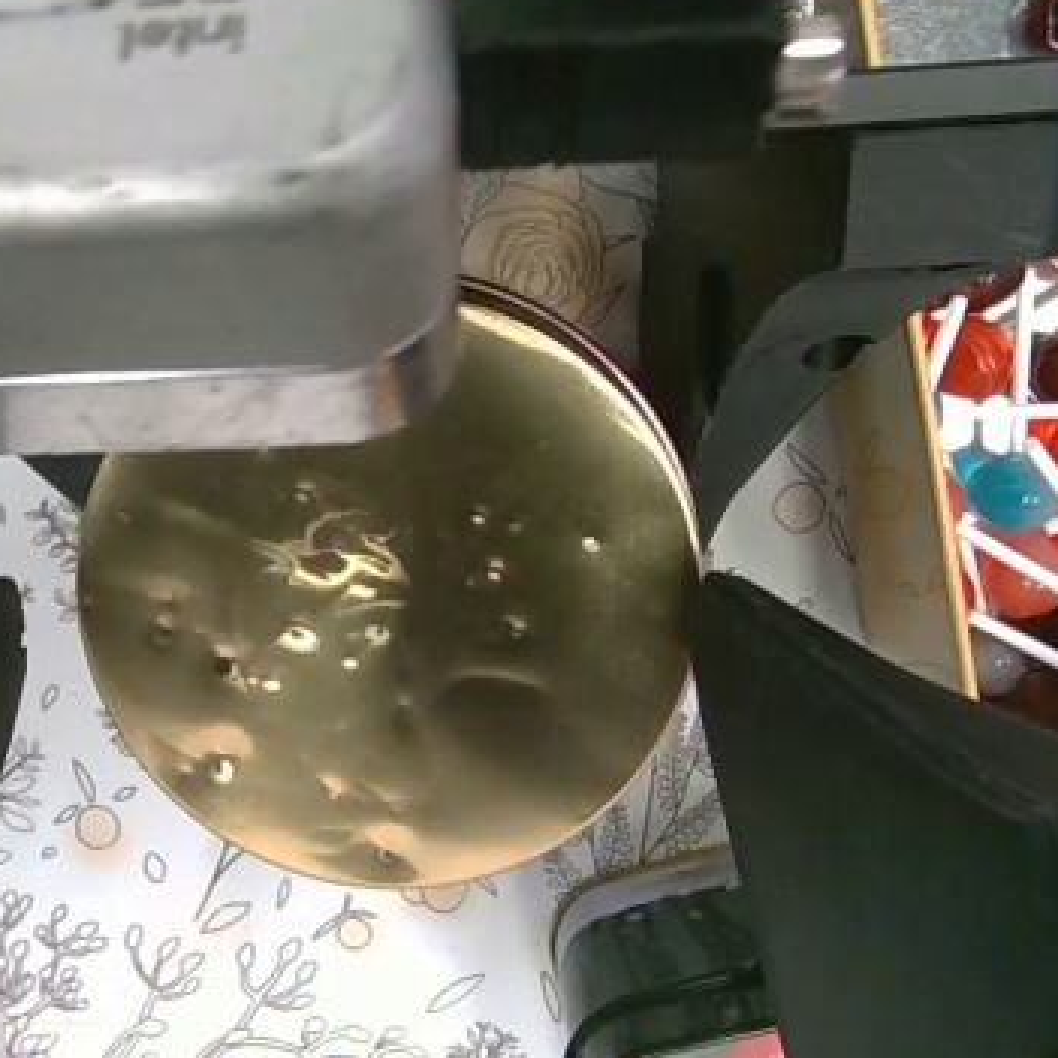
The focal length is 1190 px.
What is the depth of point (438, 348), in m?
0.063
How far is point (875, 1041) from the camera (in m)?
0.096
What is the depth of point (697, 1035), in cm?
17.2
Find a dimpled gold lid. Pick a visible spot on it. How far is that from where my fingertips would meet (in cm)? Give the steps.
Where the fingertips would meet: at (354, 606), depth ≈ 14.9 cm
Dimpled gold lid: at (396, 658), depth ≈ 15.4 cm
Ahead = object depth − fingertip depth = 15.4 − 14.9 = 0.5 cm
Right of the fingertips ≈ 0.5 cm
Down from the fingertips ≈ 0.8 cm
Total distance = √(ahead² + right² + down²) = √(0.5² + 0.5² + 0.8²) = 1.1 cm
